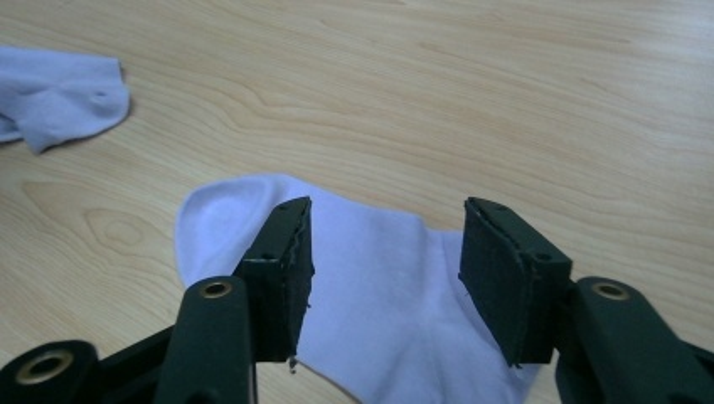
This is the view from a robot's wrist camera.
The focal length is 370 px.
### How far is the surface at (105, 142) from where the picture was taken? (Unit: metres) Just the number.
0.242

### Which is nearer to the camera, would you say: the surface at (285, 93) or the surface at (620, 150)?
surface at (620, 150)

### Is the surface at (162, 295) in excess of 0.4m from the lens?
No

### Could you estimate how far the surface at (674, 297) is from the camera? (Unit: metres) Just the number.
0.157

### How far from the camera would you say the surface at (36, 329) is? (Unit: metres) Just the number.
0.171

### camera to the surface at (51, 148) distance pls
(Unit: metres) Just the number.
0.242

